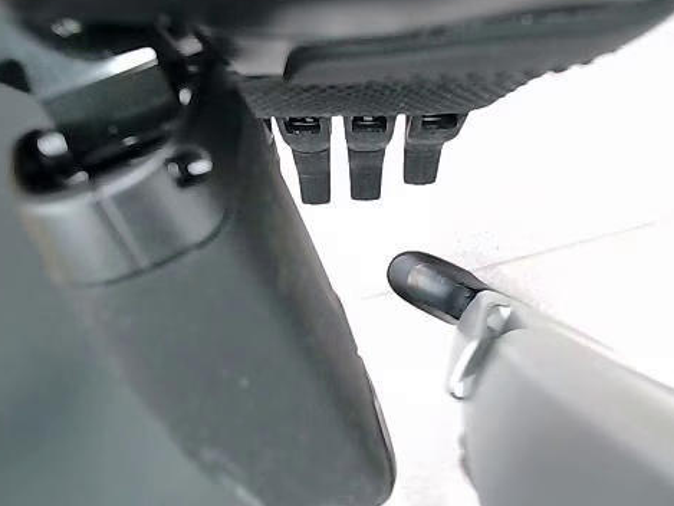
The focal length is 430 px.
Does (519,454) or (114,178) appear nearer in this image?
(114,178)

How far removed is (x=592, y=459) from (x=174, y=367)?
10.8cm

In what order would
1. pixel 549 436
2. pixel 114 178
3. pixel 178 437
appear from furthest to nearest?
pixel 549 436 → pixel 178 437 → pixel 114 178

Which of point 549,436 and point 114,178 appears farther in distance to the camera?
point 549,436

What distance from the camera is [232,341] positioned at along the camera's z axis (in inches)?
2.75

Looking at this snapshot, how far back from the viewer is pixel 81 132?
0.056 meters

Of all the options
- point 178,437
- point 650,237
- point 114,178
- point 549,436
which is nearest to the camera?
point 114,178

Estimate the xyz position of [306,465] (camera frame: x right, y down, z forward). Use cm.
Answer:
(-0.7, 4.6, 9.5)

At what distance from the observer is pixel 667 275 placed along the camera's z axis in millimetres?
501

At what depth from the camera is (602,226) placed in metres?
0.509

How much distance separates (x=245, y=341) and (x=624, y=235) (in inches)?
21.76

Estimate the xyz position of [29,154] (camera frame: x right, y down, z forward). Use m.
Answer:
(-0.044, -0.014, 0.059)

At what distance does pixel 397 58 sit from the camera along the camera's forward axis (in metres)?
0.061

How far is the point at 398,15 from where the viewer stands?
0.053 meters

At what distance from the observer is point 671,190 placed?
49.9 cm

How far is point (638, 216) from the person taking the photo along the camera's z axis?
0.504 m

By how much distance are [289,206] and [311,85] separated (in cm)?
2.0

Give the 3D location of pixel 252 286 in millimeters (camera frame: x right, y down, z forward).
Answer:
(-13, 5, 67)

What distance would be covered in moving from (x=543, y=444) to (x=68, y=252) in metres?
0.124

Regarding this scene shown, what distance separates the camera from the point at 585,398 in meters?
0.119

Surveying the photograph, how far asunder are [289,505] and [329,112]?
8.9cm
